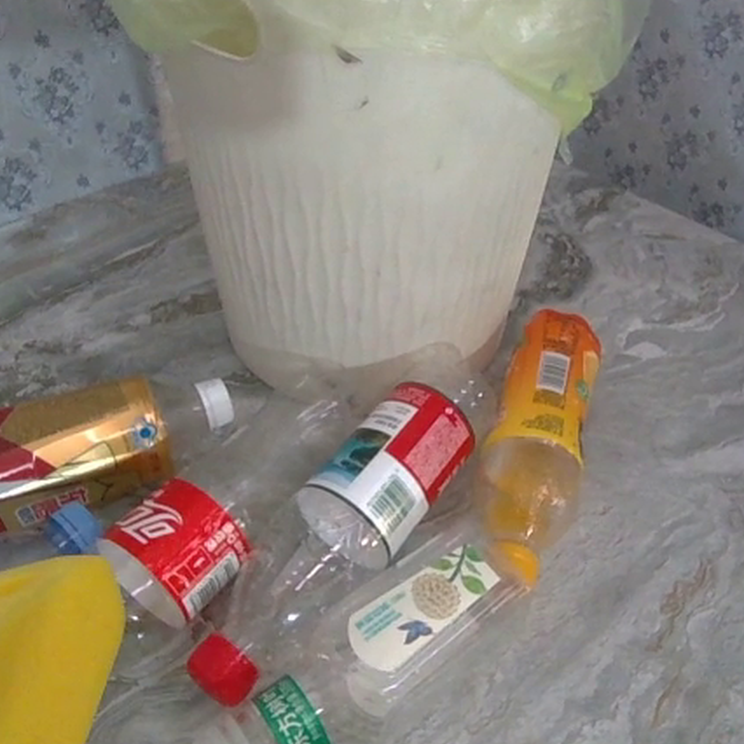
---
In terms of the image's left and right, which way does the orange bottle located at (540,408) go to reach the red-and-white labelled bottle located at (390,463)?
left
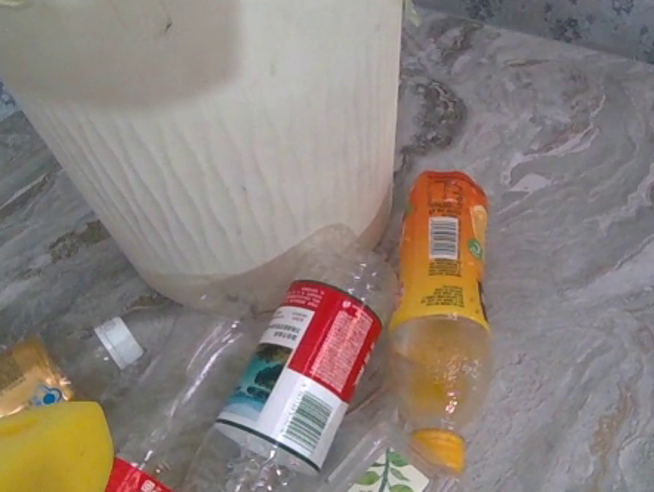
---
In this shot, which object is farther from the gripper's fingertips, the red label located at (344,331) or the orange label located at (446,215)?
the orange label
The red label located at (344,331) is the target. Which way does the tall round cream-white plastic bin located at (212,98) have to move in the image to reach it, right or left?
right
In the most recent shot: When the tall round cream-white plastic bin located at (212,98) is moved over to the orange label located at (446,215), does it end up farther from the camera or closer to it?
farther
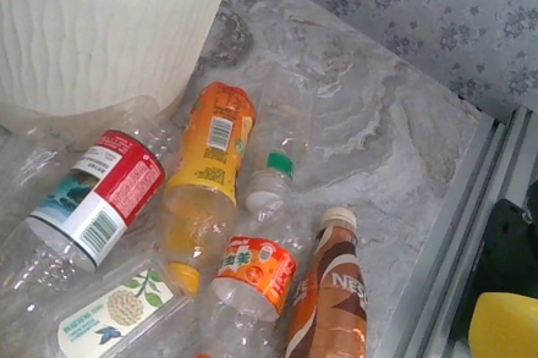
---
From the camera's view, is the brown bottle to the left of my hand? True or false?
false
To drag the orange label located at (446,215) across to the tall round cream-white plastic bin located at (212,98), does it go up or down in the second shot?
up
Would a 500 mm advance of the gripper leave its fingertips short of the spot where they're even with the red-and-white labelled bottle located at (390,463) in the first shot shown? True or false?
false
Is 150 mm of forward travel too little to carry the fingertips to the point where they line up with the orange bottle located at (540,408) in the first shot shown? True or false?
true
